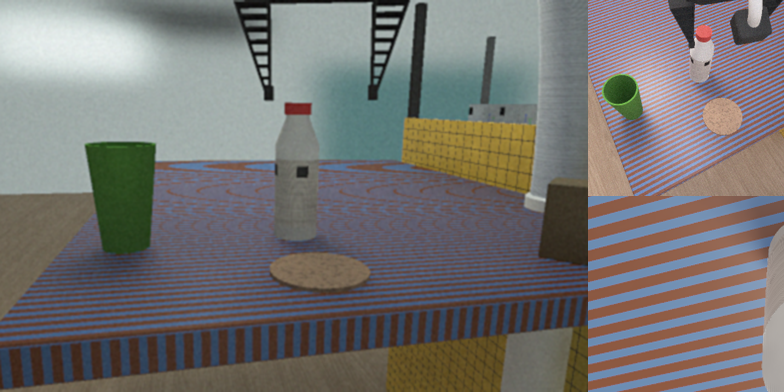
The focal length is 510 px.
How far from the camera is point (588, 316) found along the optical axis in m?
0.30

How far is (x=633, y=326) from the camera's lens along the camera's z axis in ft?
0.99

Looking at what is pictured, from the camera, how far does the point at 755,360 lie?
0.30m

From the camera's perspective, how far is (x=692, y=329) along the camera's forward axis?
0.972ft
